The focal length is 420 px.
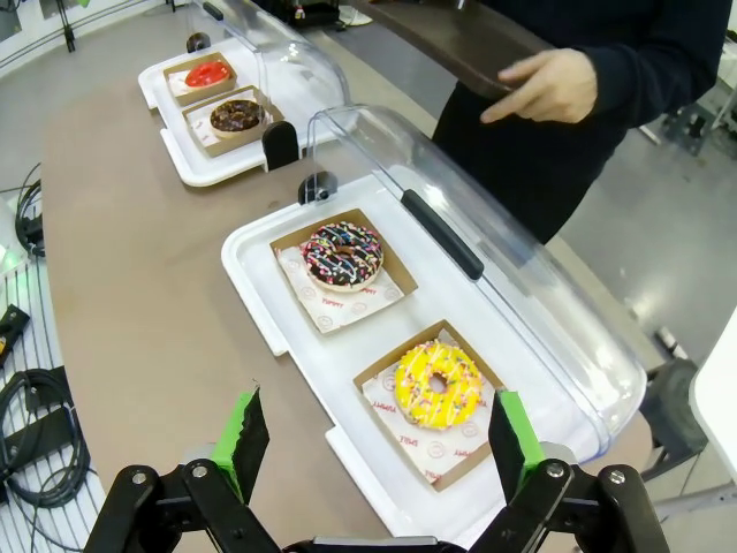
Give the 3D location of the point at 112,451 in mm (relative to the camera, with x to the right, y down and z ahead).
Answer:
(-287, 184, 378)

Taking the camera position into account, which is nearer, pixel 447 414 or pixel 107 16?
pixel 447 414

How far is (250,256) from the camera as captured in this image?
20.34 inches

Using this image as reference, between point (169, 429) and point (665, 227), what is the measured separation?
8.280 ft

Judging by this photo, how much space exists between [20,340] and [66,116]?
48.2 cm

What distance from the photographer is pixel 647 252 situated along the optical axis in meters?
1.846

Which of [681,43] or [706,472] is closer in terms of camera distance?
[681,43]

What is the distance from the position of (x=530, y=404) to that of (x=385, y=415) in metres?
0.171

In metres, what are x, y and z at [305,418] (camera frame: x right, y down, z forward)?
(-0.068, 0.141, 0.426)

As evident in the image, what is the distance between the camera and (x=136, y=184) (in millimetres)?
585

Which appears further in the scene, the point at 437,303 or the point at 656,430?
the point at 656,430

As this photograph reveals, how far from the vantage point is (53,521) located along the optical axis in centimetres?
42.3

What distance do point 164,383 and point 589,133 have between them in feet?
2.104

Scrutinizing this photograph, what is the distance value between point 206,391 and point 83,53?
361.7cm

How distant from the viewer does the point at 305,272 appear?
51.3 cm

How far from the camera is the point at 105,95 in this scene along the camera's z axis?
725 millimetres

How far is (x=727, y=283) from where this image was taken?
180.6 cm

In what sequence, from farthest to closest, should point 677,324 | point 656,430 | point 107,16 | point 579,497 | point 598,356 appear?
point 107,16 → point 677,324 → point 656,430 → point 598,356 → point 579,497

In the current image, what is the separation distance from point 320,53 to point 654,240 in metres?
2.118

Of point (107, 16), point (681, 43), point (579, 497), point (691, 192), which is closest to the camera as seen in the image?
point (579, 497)

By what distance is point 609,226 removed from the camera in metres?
1.906

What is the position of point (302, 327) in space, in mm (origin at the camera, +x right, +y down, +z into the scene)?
(-77, 48, 475)

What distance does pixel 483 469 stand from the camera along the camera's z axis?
0.398m
